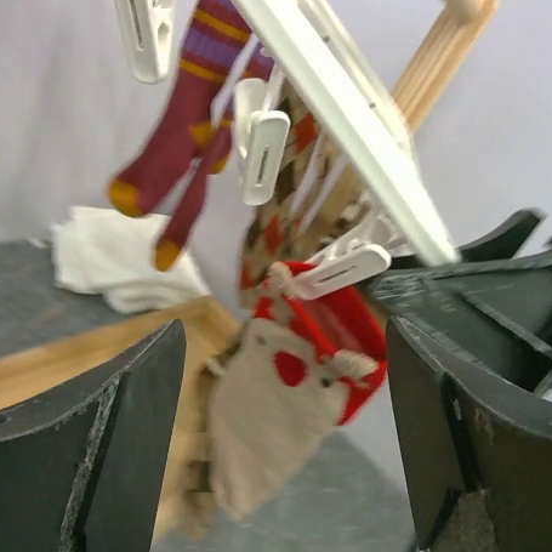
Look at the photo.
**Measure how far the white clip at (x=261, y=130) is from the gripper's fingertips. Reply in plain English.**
Measured at the fingertips, my distance to the white clip at (x=261, y=130) is 8.0 centimetres.

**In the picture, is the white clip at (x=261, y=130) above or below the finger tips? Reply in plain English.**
The white clip at (x=261, y=130) appears above the finger tips in the picture.

